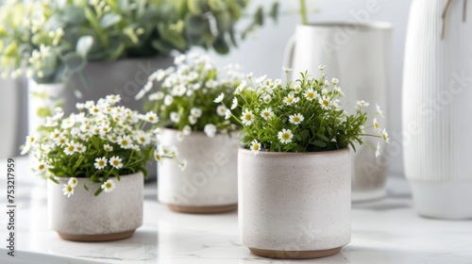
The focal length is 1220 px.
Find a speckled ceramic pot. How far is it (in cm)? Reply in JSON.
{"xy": [295, 203], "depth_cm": 107.8}
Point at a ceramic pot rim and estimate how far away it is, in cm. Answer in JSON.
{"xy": [295, 153], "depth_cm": 107.6}
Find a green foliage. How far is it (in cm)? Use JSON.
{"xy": [298, 117], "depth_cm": 107.6}
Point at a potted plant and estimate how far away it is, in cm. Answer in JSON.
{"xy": [296, 165], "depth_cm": 107.4}
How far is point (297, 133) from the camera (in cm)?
108.3
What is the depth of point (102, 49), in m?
1.41
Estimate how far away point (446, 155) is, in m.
1.22
